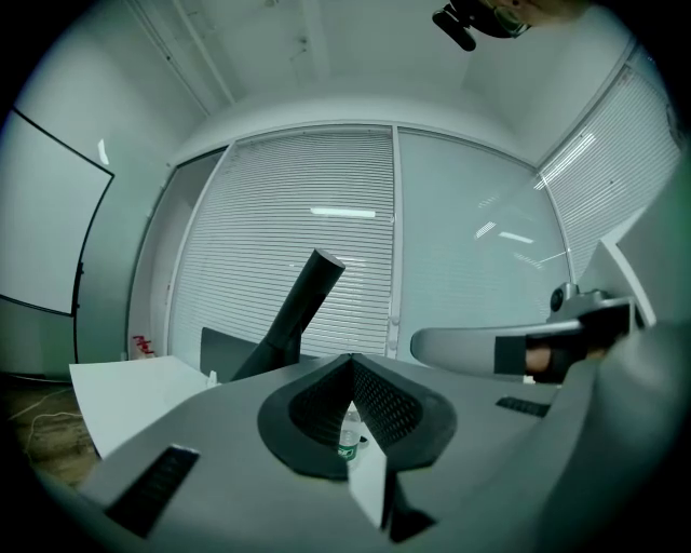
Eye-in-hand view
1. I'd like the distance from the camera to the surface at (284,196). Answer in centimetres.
Roughly 77 cm.
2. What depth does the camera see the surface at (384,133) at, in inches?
Roughly 33 in.
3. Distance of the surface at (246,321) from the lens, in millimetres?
Roughly 648 mm.
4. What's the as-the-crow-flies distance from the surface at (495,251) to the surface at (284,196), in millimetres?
Roughly 1103 mm.
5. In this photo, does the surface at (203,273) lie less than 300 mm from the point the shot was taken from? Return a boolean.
False
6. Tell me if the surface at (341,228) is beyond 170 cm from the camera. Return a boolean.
False
